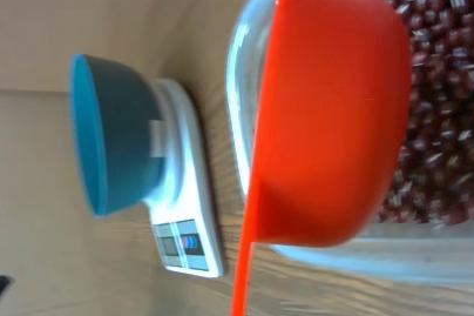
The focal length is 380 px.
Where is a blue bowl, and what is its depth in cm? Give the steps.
Location: (114, 103)
Edge pixels: (108, 61), (128, 206)
Size in pixels = √((128 − 108)² + (206 − 61)²) = 146 px
Physical size ≈ 13.7 cm
Depth = focal length × physical size ÷ size in pixels = 380 × 13.7 ÷ 146 = 35.7 cm
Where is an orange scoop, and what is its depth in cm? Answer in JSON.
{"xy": [334, 89], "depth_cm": 8.9}
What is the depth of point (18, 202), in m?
1.040
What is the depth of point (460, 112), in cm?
13.6
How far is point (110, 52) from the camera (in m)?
0.674
